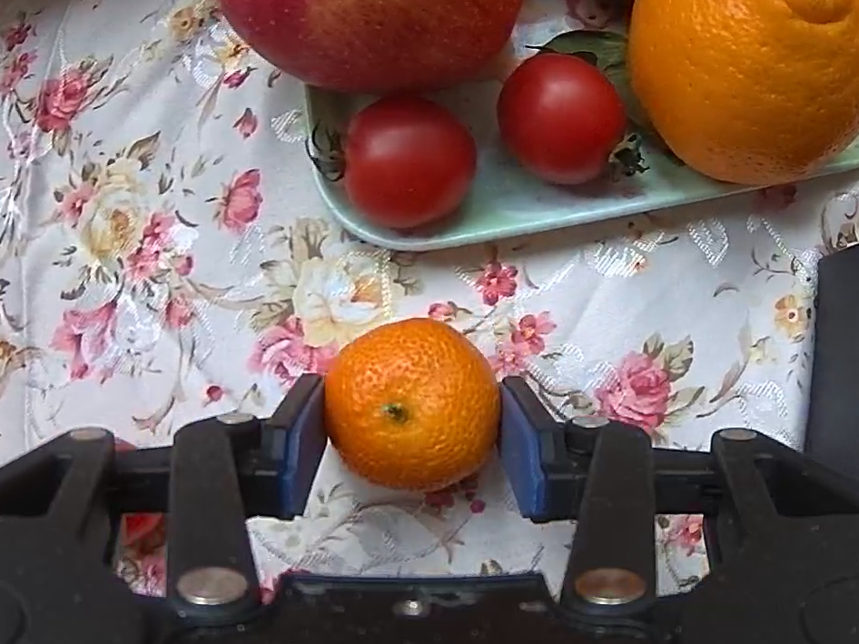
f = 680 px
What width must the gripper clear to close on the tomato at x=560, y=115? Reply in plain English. The tomato at x=560, y=115: about 1.3 inches.
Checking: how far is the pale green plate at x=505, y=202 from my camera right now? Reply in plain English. That's 7.2 inches.
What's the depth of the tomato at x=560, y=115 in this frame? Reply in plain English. Looks like 6.4 inches.
